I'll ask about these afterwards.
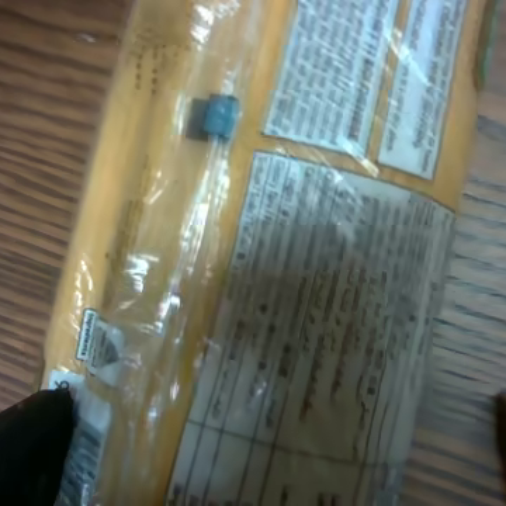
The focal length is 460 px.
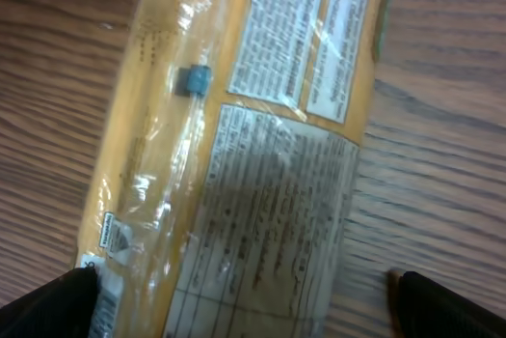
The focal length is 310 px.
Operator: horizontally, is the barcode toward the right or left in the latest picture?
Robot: left
